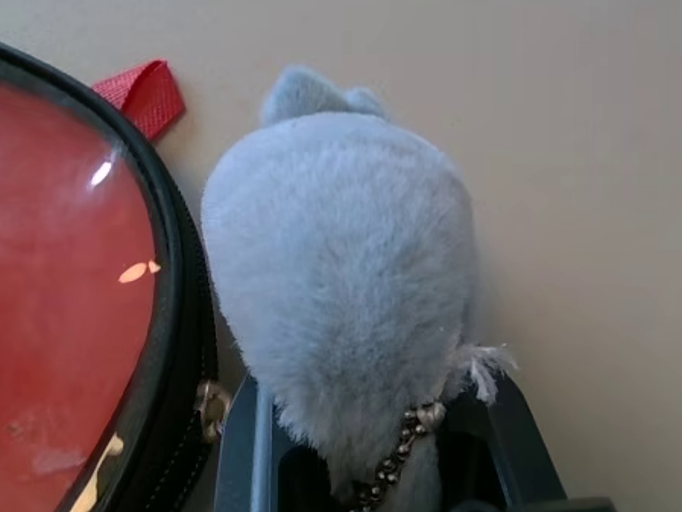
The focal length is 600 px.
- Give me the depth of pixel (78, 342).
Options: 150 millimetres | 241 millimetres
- 150 millimetres
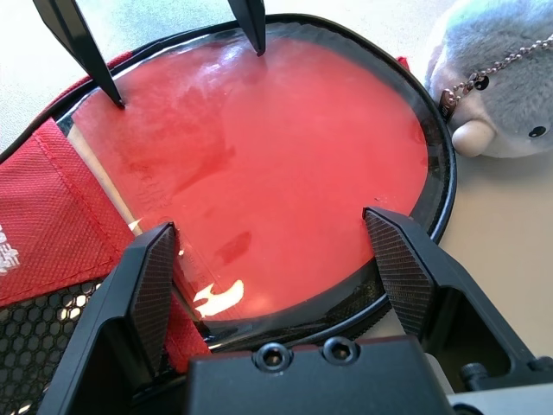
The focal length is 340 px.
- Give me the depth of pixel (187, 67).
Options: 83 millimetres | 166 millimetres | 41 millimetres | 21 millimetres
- 166 millimetres
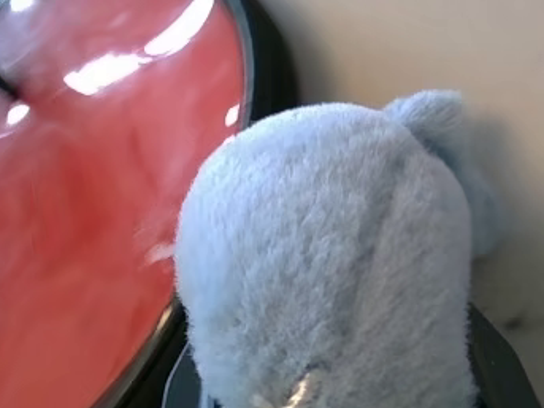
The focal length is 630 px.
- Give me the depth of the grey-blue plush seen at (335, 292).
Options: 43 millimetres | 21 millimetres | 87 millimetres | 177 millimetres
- 87 millimetres
